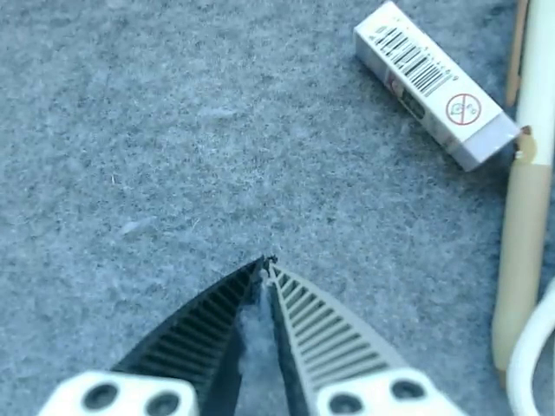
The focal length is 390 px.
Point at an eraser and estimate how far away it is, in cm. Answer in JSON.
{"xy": [429, 82], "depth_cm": 12.1}
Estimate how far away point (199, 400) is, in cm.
7.6
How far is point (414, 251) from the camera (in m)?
0.129
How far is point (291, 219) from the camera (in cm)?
13.7
